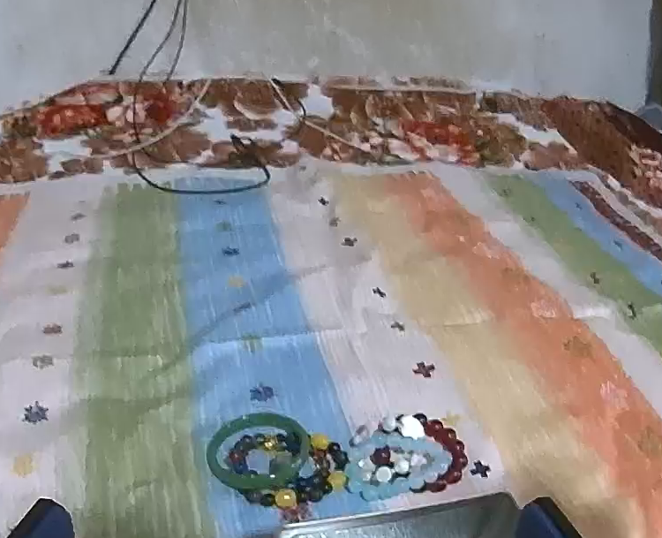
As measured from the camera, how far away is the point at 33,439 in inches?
13.72

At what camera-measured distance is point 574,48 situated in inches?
46.78

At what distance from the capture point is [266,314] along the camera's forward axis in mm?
516

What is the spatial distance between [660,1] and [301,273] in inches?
51.11

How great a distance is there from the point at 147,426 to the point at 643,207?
1008 millimetres

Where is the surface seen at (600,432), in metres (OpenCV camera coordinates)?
(0.241, 0.135, 0.422)

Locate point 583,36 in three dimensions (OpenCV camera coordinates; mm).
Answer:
(630, -602, 1176)

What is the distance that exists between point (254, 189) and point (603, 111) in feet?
3.044

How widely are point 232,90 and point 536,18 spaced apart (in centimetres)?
72.7

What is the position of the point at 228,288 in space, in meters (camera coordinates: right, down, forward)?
(-0.105, 0.019, 0.551)

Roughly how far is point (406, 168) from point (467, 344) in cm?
47.0

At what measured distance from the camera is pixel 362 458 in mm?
376

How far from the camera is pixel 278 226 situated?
2.221 feet

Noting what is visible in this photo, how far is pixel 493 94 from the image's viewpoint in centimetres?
118.4

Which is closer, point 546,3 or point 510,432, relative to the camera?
point 510,432

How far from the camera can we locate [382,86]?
110.8 cm

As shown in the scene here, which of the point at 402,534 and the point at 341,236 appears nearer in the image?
the point at 402,534

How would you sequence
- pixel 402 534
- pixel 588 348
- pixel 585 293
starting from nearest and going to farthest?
pixel 402 534 → pixel 588 348 → pixel 585 293

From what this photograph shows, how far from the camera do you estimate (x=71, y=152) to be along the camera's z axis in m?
0.830

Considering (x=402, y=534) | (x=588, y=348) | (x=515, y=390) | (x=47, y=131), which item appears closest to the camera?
(x=402, y=534)

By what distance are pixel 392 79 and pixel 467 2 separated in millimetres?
256

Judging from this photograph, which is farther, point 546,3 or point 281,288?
point 546,3

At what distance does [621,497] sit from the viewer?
0.357 meters
